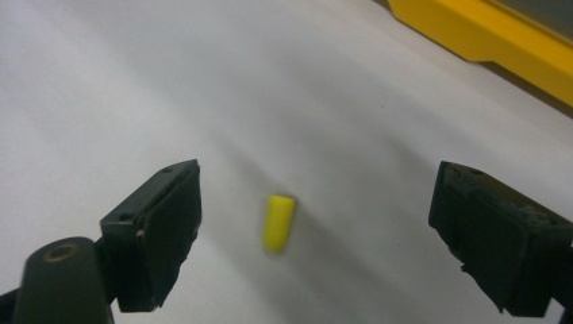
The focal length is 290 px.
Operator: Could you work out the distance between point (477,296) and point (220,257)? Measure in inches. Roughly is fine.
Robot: Around 4 inches.
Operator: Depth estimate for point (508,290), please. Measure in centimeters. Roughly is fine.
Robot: Around 7 centimeters.
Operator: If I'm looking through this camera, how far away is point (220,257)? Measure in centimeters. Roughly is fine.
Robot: Around 13 centimeters.
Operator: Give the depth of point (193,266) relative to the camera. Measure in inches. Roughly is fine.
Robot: Around 5 inches.
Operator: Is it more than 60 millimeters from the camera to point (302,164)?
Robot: Yes.
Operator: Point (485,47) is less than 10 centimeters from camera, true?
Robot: No.
